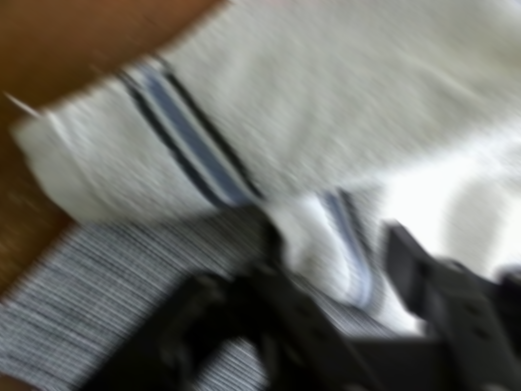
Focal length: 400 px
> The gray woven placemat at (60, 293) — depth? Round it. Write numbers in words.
fifteen centimetres
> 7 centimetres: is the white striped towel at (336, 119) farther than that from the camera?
yes
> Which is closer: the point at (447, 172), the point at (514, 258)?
the point at (447, 172)
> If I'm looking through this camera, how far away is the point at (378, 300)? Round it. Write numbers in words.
nineteen centimetres
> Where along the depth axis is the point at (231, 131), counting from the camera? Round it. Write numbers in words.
fourteen centimetres
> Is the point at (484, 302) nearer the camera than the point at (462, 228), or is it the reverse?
the point at (484, 302)
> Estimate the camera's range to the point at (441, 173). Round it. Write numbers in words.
twenty-one centimetres
